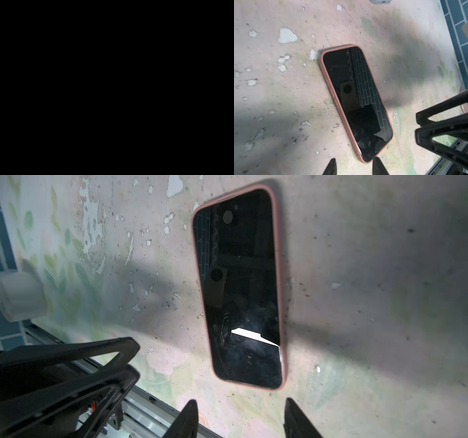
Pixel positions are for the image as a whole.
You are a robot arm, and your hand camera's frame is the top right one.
<question>what correction lines the end effector up with the pink phone case at column 322, row 55? horizontal and vertical
(Unit: cm)</question>
<answer>4 left, 6 up</answer>
<question>What is the depth gap between the gripper fingertips and the pink phone case at column 322, row 55, along the approach direction only, in cm? Number only.</question>
<answer>10</answer>
